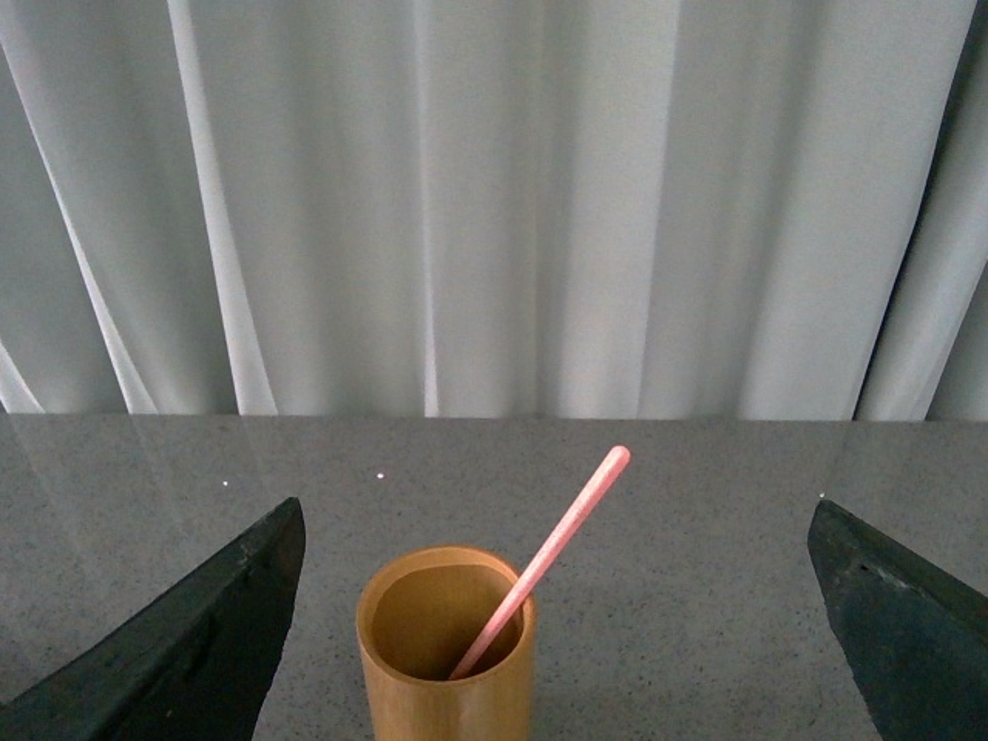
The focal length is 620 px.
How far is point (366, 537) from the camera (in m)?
0.51
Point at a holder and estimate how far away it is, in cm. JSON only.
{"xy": [450, 656], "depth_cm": 32.9}
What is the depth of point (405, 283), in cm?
62.0
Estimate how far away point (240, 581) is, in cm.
7.8
